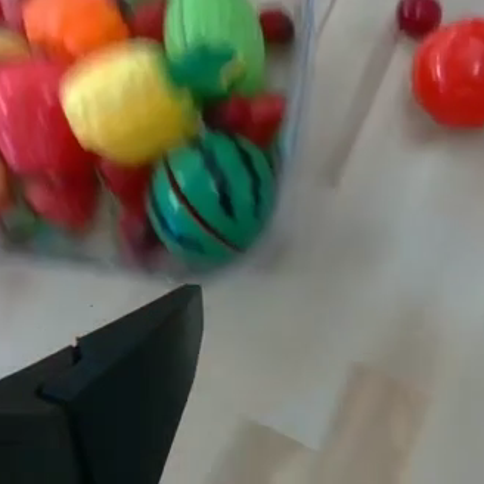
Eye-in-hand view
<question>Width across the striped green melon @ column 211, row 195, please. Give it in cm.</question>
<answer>approximately 6.0 cm</answer>
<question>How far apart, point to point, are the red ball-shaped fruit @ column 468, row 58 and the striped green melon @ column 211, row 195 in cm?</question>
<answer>approximately 13.5 cm</answer>
